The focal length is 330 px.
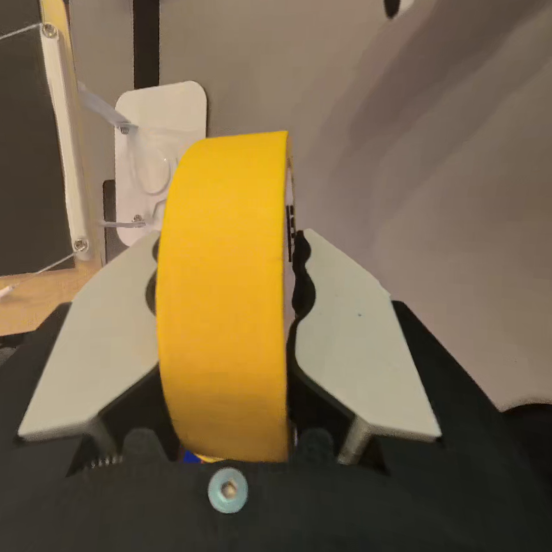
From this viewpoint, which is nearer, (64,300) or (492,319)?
(64,300)

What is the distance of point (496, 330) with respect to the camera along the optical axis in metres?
0.34

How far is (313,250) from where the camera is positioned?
4.48 inches

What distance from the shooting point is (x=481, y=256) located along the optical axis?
332 mm

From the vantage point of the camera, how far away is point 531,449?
13.10 inches

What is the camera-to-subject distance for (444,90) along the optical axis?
31.6 centimetres

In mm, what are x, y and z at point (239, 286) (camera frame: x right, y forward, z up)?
(-8, 61, -2)

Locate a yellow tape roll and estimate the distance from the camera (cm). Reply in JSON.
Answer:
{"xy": [223, 293], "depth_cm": 6.1}

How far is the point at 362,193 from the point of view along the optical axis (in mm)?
358

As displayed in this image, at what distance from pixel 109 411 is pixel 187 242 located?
0.04 m

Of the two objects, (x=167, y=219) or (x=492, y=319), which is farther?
(x=492, y=319)

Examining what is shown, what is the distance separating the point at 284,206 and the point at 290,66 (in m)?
0.36

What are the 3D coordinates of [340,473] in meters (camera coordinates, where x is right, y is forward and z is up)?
(0.009, 0.054, -0.030)

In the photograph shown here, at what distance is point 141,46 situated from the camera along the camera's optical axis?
16.61 inches

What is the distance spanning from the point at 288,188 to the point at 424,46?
28.9 cm

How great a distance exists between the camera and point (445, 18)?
12.01 inches

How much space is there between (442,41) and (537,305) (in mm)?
247
